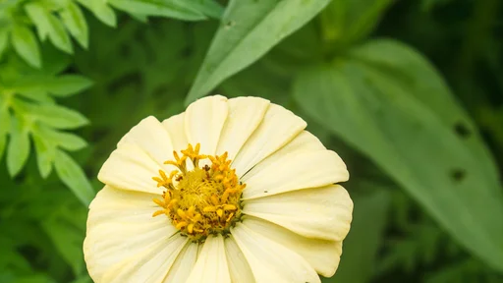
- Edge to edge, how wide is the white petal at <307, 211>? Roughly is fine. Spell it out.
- One centimetre
